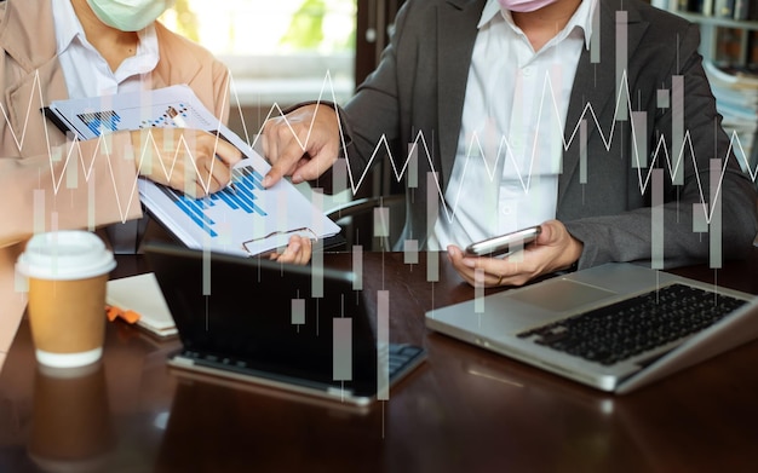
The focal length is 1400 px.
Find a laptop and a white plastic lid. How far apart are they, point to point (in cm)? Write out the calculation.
Laptop: at (277, 327), depth ≈ 132.7 cm
White plastic lid: at (65, 255), depth ≈ 133.2 cm
Gap across the image ≈ 21.4 cm
Depth gap = 133.2 - 132.7 = 0.5 cm
Straight-line distance = √(gap across the image² + depth gap²) = √(21.4² + 0.5²) = 21.4 cm
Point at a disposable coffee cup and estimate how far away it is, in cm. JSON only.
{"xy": [67, 295], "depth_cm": 133.9}
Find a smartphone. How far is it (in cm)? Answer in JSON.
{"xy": [504, 242], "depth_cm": 162.7}
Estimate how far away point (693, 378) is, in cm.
138.6
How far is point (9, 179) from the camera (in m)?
1.72
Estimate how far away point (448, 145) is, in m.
2.18
